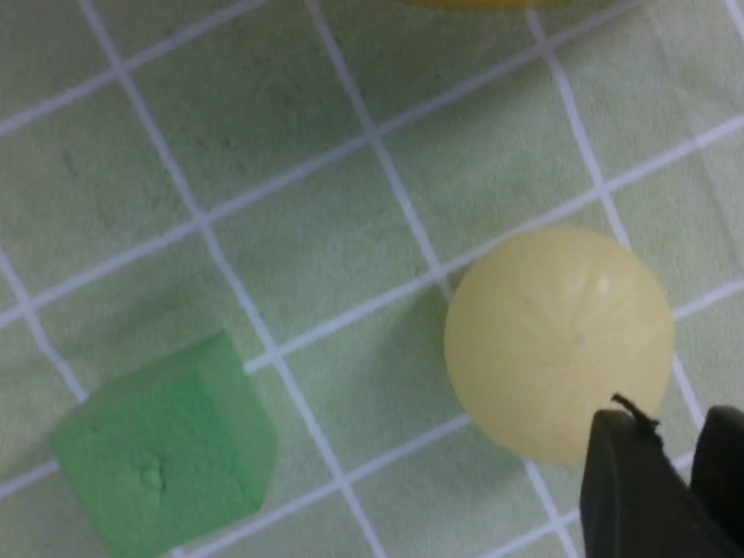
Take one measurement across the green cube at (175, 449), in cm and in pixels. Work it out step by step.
Physical span: about 4.8 cm
Edge pixels: (76, 495), (265, 409)
Apparent span = sqrt((265 - 76)^2 + (495 - 409)^2) = 208 px
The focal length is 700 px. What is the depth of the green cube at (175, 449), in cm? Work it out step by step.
Distance = focal length * physical span / apparent span = 700 * 4.8 / 208 = 16.2 cm
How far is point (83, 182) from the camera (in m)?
0.17
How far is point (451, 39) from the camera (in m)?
0.17
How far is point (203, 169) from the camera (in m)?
0.17
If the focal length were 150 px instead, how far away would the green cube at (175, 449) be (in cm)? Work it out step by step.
Distance = focal length * physical span / apparent span = 150 * 4.8 / 208 = 3.5 cm
